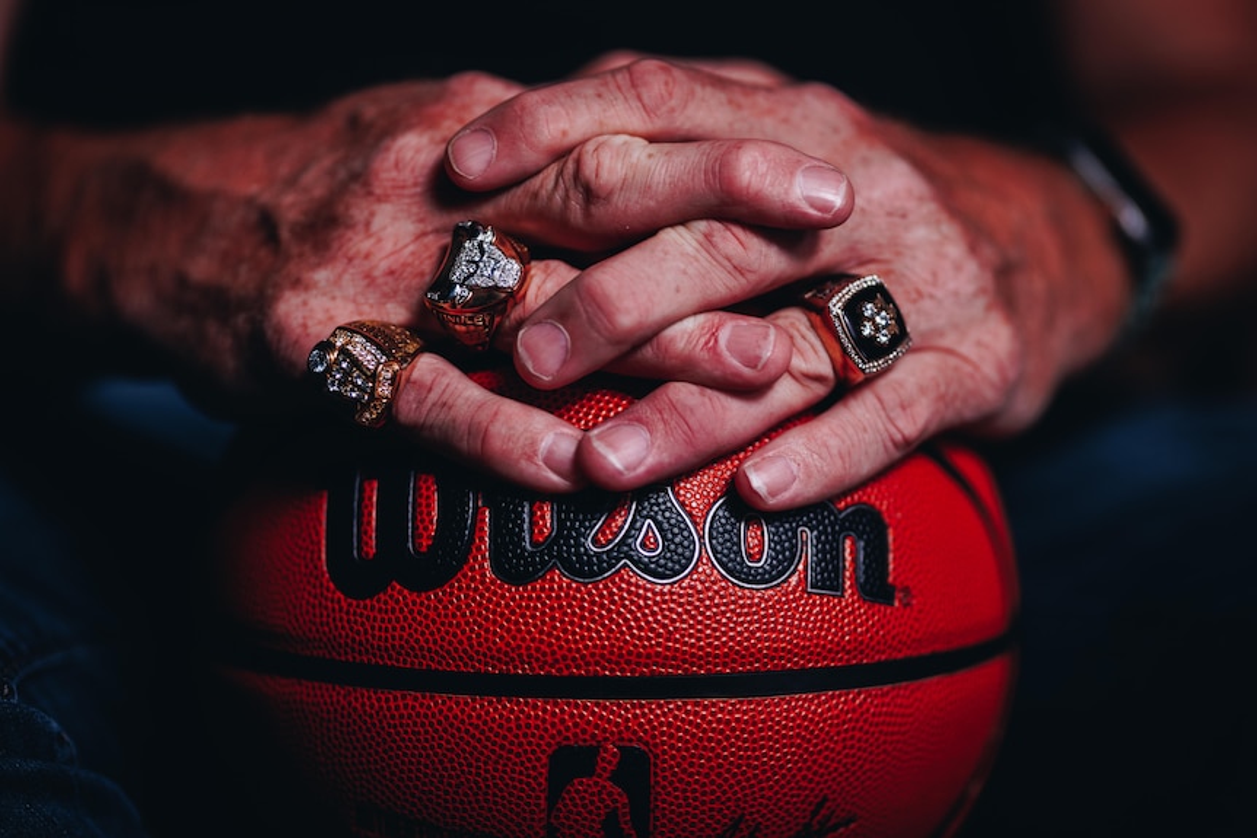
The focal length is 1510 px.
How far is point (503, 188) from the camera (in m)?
0.424
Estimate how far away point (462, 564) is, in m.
0.402
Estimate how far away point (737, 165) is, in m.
0.396
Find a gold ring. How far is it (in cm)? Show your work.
Location: (477, 282)
Opposite edges: (460, 340), (493, 229)
Size in the image = √((493 - 460)² + (340 - 229)²) = 116 px
Physical size ≈ 3.1 cm
Distance = focal length × physical size / size in the image = 1510 × 3.1 / 116 = 40.4 cm
